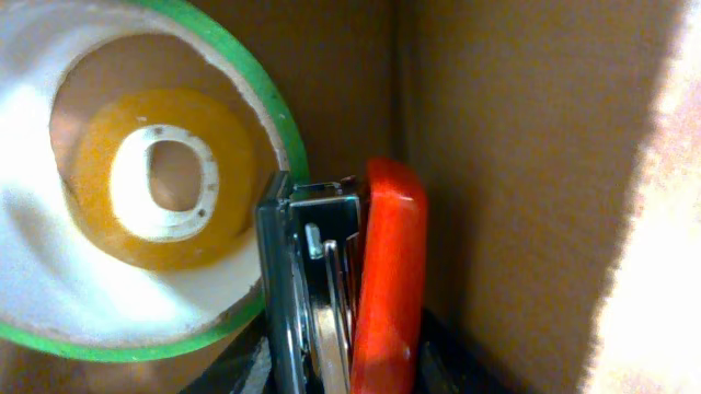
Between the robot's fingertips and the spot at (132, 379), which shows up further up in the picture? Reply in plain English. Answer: In the picture, the robot's fingertips appear further up.
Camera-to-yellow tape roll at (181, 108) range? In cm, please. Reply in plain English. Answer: Along the camera's viewing axis, the yellow tape roll at (181, 108) is 11.2 cm out.
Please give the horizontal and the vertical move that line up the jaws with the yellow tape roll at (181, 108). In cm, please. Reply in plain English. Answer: Lining the jaws up with the yellow tape roll at (181, 108) requires a translation of 5.3 cm to the left and 4.8 cm up.
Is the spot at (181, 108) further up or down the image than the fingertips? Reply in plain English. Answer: In the image, the spot at (181, 108) appears further up.
